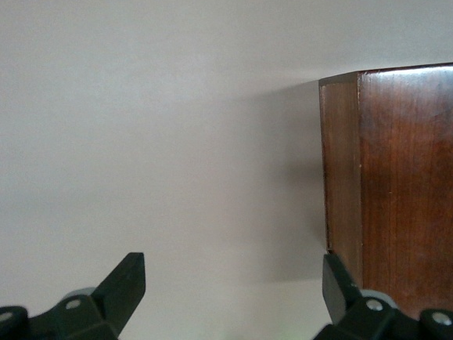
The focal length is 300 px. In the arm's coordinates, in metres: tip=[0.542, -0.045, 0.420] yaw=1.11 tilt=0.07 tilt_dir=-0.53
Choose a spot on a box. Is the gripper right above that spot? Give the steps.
Box: pixel (422, 184)
Going straight down, the gripper lands at: (248, 152)
Gap right in the image ~ 0.224 m
Gap up in the image ~ -0.014 m
Image right, in the arm's axes = (cos(yaw), sin(yaw)) = (cos(1.11), sin(1.11)) = (0.445, 0.896)
Image up, in the arm's axes = (-sin(yaw), cos(yaw)) = (-0.896, 0.445)
Move = gap right * image right + gap up * image up = 0.224 * (0.445, 0.896) + (-0.014) * (-0.896, 0.445) = (0.112, 0.194) m
New position = tip + move = (0.542, -0.045) + (0.112, 0.194) = (0.654, 0.149) m
Length of the move = sqrt(0.112**2 + 0.194**2) = 0.224 m
Lined up (within 0.02 m)? 0.224 >= 0.02, so no
